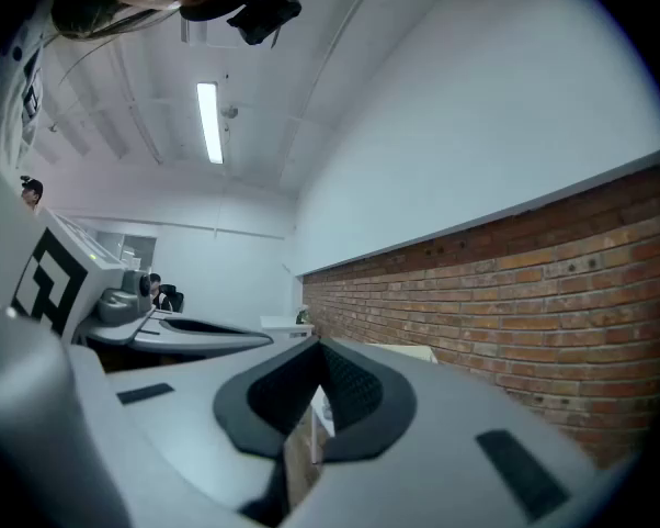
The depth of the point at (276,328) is 1.7m.
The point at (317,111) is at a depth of 1.5m.
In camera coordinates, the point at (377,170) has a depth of 1.0m.
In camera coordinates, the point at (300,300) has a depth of 2.8m.
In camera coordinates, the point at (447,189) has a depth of 0.6m.
